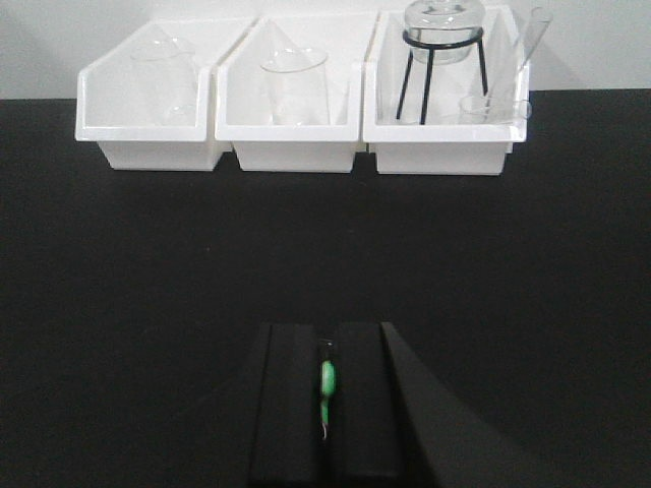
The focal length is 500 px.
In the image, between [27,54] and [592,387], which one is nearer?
[592,387]

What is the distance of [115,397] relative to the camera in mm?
355

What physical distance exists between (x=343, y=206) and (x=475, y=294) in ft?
0.536

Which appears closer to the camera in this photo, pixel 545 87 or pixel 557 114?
pixel 557 114

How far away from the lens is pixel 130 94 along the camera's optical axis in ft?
2.032

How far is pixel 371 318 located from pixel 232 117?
271 mm

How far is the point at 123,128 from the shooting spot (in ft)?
1.793

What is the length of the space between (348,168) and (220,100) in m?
0.152

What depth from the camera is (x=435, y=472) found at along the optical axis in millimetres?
65

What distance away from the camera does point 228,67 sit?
0.529m

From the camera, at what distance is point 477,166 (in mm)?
514

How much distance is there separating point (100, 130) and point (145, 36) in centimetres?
18.3

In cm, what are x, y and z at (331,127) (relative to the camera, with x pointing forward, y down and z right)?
(50.4, -10.0, 0.7)

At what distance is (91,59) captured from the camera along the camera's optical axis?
0.747m

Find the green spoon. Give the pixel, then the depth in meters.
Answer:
(326, 382), 0.093 meters

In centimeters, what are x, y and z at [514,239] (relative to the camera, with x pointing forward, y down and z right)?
(44.5, 1.1, 16.7)

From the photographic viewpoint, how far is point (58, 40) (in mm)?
735

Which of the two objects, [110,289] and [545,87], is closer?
[110,289]
